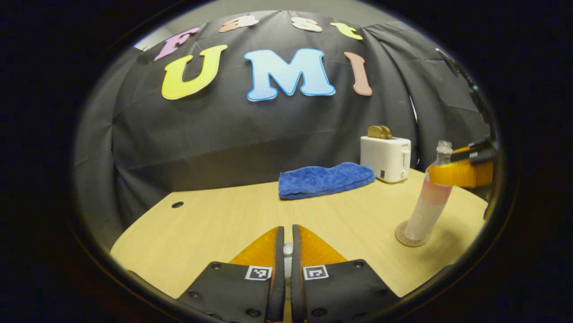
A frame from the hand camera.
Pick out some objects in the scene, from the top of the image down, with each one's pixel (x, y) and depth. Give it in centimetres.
1. colorful letter cutout: [307, 63], 49.1 cm
2. white toaster: [389, 159], 40.1 cm
3. blue towel: [309, 181], 52.0 cm

